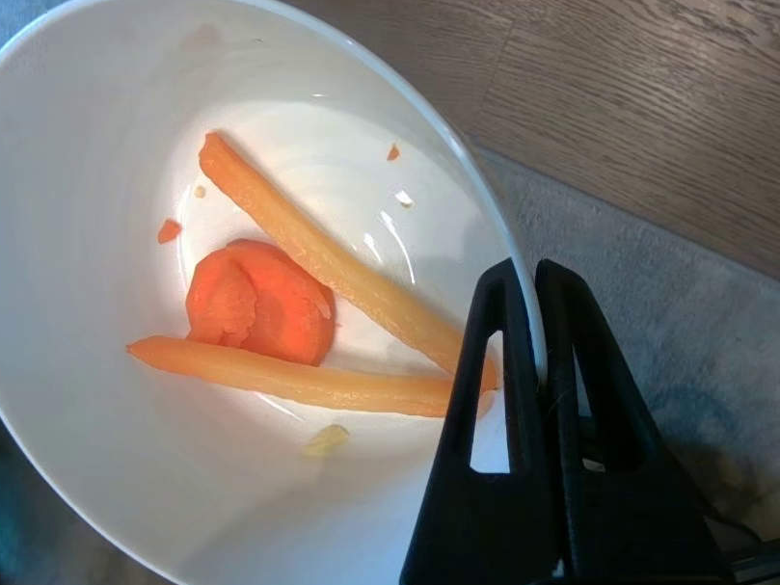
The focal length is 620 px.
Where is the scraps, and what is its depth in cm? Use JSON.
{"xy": [260, 304], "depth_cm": 14.6}
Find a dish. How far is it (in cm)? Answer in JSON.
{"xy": [102, 405], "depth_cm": 14.2}
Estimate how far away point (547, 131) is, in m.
0.714
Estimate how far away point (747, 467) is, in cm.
75.7
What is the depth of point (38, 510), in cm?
101.7
